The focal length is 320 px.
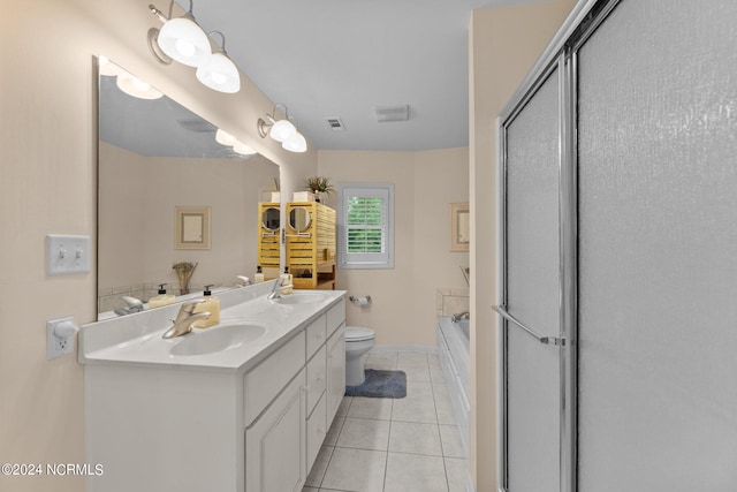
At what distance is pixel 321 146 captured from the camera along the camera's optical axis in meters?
3.46

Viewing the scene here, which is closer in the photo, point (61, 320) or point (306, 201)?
point (61, 320)

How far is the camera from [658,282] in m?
0.58

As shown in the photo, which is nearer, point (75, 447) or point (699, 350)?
point (699, 350)

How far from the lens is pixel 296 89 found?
2240 millimetres

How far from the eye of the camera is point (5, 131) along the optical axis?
0.80 meters

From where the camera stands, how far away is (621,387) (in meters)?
0.68

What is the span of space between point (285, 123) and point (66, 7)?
1221 mm

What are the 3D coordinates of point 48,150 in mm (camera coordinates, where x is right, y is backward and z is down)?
(-913, -907, -273)

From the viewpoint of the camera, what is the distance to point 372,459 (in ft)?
5.89

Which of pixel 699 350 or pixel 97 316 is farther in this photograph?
pixel 97 316

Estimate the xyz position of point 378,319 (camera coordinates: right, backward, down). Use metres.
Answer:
(0.11, -3.58, 0.83)

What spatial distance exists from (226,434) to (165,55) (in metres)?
1.50

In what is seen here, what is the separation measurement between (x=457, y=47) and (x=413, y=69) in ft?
1.01

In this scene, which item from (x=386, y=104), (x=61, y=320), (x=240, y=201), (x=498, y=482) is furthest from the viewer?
(x=386, y=104)

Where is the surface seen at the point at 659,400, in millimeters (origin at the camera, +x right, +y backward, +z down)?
(530, -578, 281)

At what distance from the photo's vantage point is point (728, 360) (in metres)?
0.46

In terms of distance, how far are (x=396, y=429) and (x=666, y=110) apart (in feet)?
6.97

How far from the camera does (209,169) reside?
170cm

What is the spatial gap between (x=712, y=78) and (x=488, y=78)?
3.79 ft

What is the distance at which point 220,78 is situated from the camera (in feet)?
4.63

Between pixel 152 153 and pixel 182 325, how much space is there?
29.0 inches

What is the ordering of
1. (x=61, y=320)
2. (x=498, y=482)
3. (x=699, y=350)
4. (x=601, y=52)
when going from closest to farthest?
(x=699, y=350) → (x=601, y=52) → (x=61, y=320) → (x=498, y=482)
